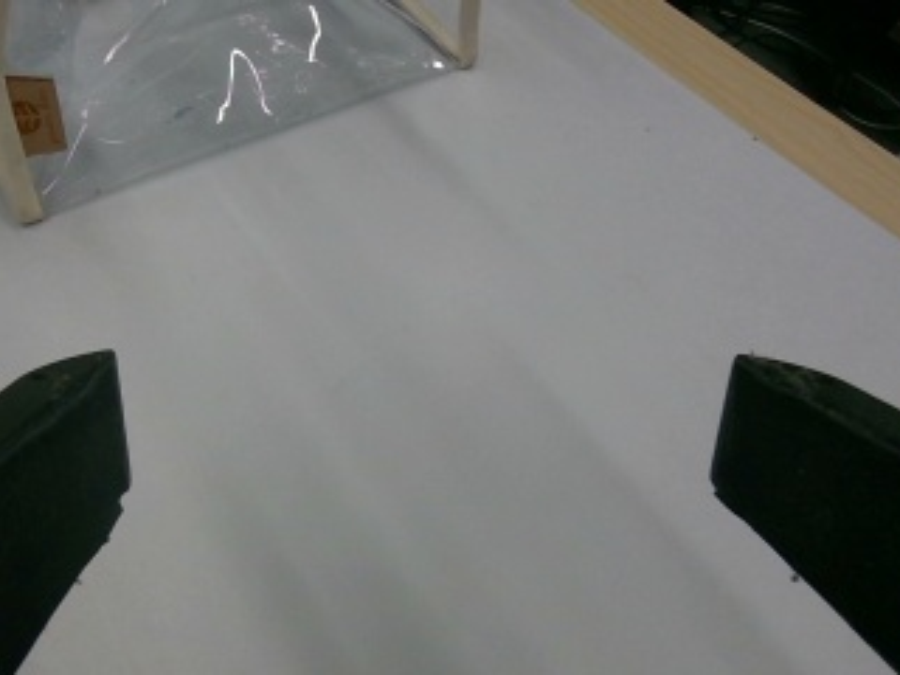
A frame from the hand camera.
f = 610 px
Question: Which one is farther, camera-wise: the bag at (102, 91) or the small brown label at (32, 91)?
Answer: The bag lies farther out.

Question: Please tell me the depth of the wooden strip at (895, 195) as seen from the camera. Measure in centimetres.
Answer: It's roughly 33.8 cm from the lens.

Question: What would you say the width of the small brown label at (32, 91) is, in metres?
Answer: I'd estimate 0.017 m.

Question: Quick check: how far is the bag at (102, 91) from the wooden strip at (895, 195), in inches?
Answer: Just about 17.1 in.

